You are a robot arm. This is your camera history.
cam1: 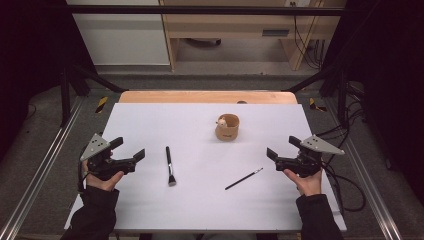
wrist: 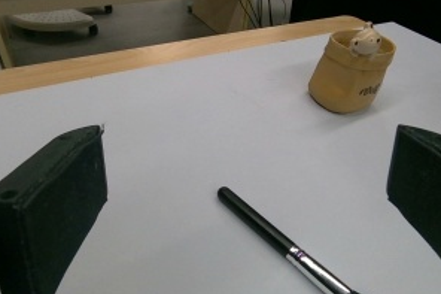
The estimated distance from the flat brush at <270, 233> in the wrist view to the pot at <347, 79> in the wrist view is 20 centimetres.
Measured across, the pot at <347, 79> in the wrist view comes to 7 centimetres.
